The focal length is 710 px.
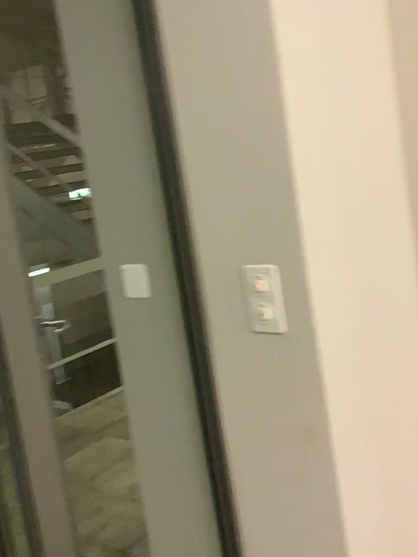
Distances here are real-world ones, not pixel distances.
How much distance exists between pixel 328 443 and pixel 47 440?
54cm

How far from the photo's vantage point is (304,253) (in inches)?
53.3

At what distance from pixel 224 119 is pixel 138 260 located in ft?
1.45

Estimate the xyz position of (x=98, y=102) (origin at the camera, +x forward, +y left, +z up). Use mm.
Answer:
(1670, 266, 420)

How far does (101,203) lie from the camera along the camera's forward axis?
1.72 m

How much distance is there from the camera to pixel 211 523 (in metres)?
1.77

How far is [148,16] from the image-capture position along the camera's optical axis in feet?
4.92

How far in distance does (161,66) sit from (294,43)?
34 cm

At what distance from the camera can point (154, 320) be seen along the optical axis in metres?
1.72

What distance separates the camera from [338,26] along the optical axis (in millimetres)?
1377

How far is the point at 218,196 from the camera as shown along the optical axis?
4.87 ft

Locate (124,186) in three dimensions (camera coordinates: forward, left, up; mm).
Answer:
(1668, 200, 218)

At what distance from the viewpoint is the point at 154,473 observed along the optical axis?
6.02 ft

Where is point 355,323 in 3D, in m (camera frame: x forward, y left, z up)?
(1.43, -0.29, -0.09)

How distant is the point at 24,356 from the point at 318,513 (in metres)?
0.70

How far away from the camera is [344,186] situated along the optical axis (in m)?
1.39

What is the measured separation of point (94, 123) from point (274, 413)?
0.80 meters

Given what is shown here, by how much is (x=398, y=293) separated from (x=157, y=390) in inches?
24.6
